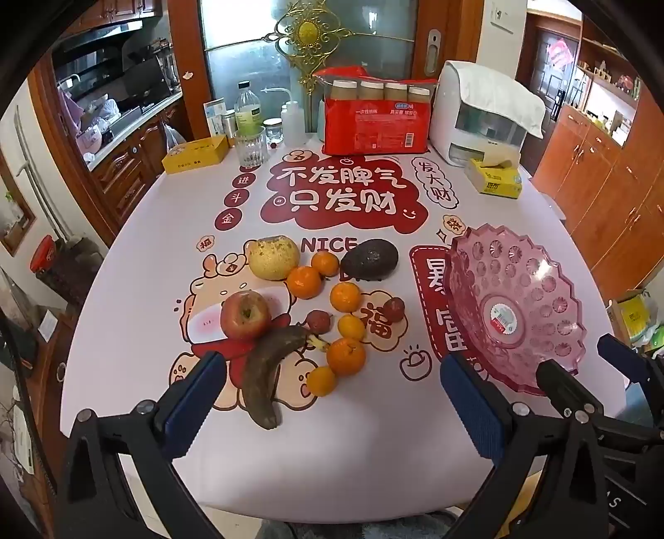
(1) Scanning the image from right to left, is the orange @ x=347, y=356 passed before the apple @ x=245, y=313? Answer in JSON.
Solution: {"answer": "yes"}
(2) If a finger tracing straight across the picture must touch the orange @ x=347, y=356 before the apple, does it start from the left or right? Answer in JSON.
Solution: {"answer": "right"}
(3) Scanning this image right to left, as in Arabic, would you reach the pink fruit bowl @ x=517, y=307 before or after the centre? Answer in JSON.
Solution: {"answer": "before"}
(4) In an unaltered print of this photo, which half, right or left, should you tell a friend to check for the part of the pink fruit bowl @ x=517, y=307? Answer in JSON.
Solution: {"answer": "right"}
